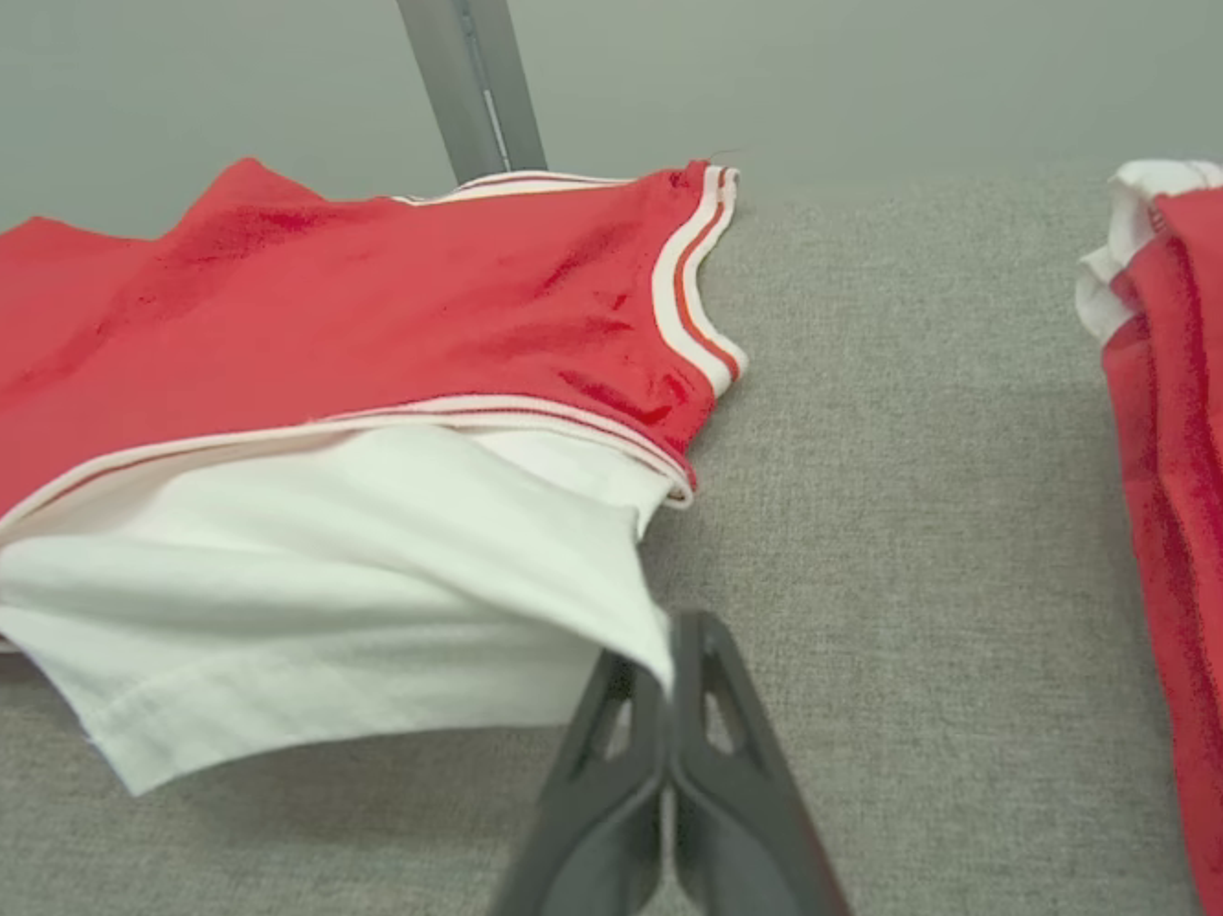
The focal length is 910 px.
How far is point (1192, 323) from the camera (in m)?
0.158
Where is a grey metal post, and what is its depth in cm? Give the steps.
Position in the image: (465, 43)
Endpoints: (413, 51), (513, 26)
Apparent size = √((513 - 413)² + (51 - 26)²) = 103 px
Real size ≈ 7.3 cm
Distance from the camera = focal length × real size / apparent size = 910 × 7.3 / 103 = 64.5 cm
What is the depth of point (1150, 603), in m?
0.160
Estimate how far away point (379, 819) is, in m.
0.178
